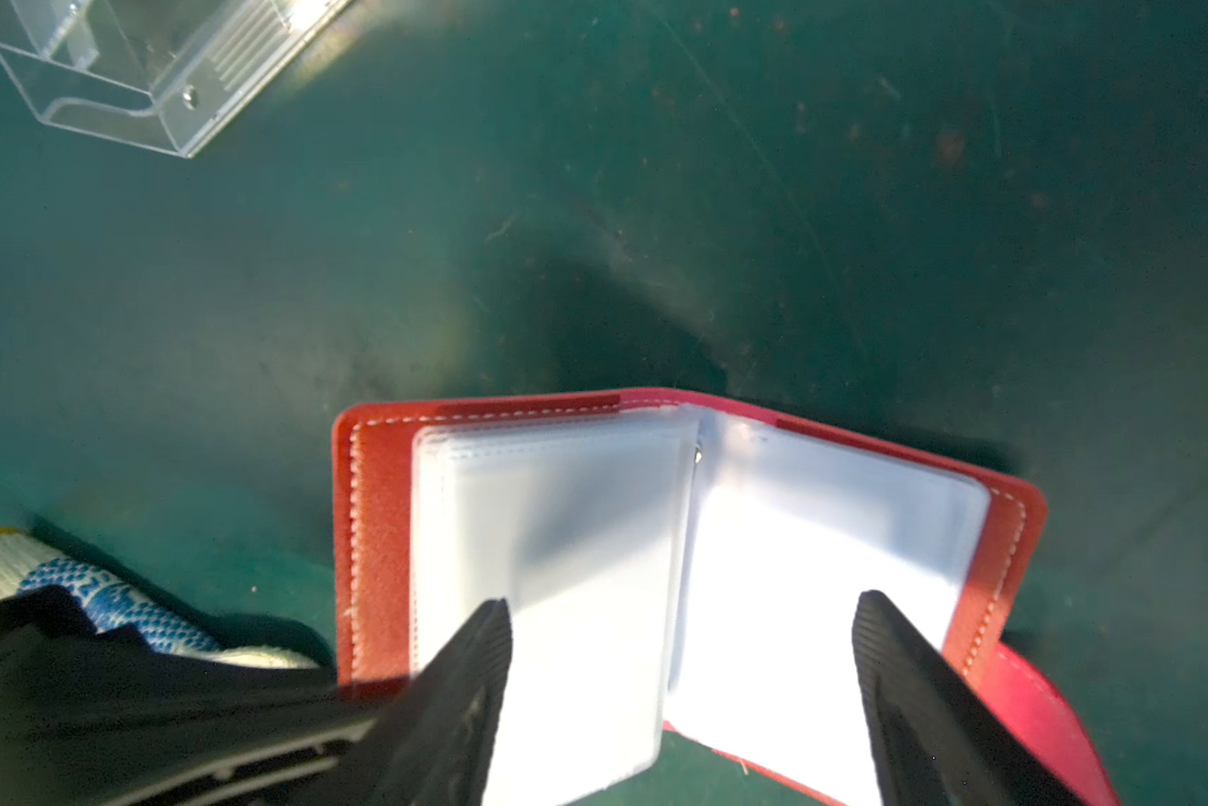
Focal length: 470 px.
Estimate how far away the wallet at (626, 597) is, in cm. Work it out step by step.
Physical span ≈ 14.3 cm
Edges: (337, 597), (1013, 597)
Span in the image = 1013 - 337 = 676 px
Distance from the camera = focal length × physical span / span in the image = 470 × 14.3 / 676 = 9.9 cm
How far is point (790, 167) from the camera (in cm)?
10.8
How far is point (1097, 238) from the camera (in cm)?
9.4
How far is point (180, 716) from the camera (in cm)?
8.8
